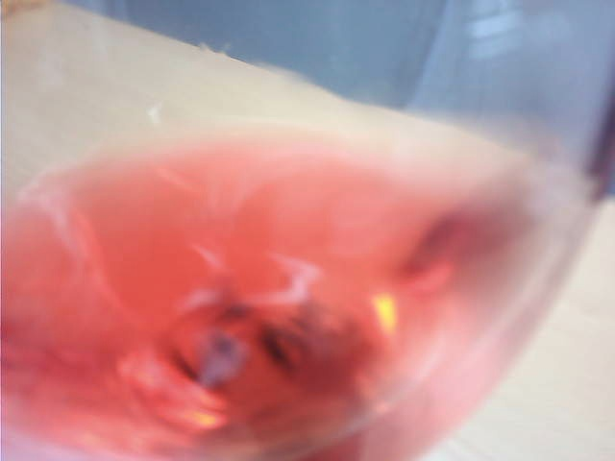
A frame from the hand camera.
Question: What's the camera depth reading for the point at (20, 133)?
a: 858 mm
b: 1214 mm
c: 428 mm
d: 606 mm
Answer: c

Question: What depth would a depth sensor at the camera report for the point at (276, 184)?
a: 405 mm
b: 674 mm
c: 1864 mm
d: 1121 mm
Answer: a

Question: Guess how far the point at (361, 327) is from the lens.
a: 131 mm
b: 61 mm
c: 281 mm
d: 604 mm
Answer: c

